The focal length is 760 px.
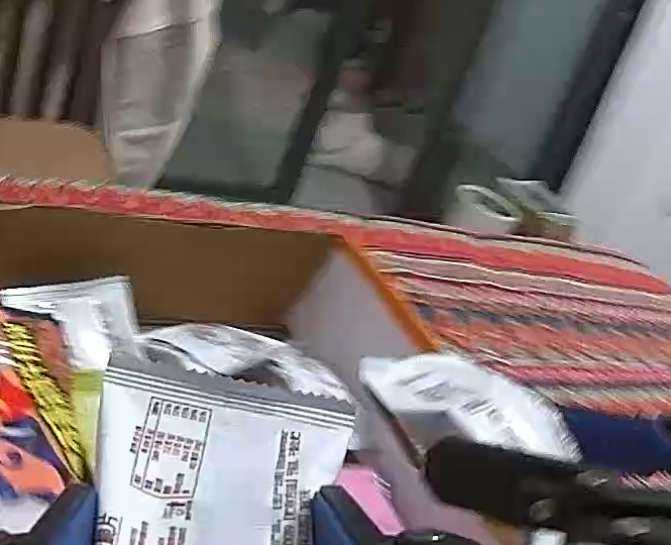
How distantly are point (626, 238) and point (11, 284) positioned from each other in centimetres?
268.7

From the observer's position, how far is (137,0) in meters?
1.023

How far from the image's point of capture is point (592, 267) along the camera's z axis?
0.752m

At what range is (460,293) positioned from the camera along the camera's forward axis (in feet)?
1.878

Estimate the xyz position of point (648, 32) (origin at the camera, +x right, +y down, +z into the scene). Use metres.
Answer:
(1.159, -0.866, 2.482)

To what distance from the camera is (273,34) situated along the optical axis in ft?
7.261

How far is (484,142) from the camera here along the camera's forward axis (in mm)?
2556

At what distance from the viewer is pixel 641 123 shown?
2571 mm

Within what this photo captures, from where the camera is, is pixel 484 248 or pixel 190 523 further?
pixel 484 248

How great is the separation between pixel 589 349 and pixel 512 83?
2.035 meters

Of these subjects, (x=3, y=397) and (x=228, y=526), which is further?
(x=3, y=397)

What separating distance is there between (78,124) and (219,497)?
1.068m

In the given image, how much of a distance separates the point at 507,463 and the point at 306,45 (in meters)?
2.184

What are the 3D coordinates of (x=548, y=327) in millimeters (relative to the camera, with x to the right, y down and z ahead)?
(171, 42, 584)

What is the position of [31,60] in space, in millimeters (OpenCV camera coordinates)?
(-441, -323, 1026)

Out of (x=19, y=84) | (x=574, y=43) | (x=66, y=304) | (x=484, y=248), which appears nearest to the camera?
(x=66, y=304)

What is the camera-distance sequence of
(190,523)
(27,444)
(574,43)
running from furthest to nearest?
(574,43) > (27,444) > (190,523)

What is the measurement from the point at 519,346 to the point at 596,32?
2.271 meters

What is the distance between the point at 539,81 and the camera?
2492 millimetres

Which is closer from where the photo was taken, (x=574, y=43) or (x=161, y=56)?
(x=161, y=56)

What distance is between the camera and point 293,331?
42.7 centimetres

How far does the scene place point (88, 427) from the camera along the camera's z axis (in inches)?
11.08

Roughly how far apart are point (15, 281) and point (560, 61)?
2.456m
